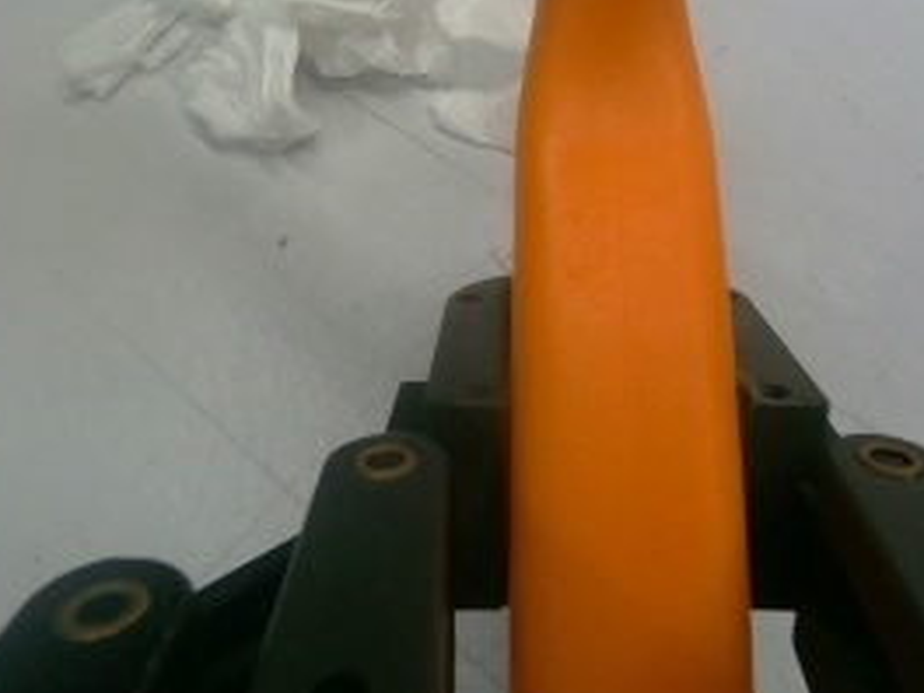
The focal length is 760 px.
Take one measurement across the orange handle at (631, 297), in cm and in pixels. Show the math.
Real size ≈ 2.2 cm
Edge pixels: (516, 297), (726, 297)
Size in the image = 726 − 516 = 210 px
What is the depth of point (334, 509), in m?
0.065
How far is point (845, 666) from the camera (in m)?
0.067
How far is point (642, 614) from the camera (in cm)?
6.8
